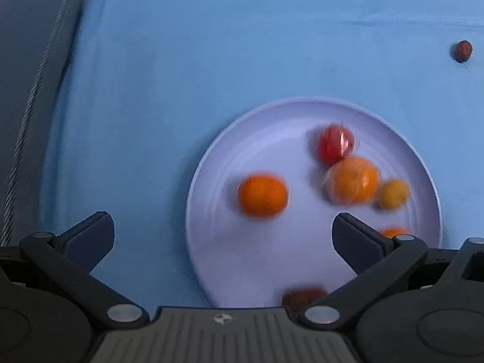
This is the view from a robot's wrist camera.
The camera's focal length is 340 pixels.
### Work out how far the round pale-lavender plastic plate is from the camera's viewpoint. Give it in centimetres.
Around 22.9 cm.

### What's the depth to the red fruit at pixel [337, 143]? Give it in centimetres.
Around 25.6 cm.

### Planning a pinch grasp on the orange at pixel [261, 194]: how wide is it? Give it in centimetres.
Around 3.5 cm.

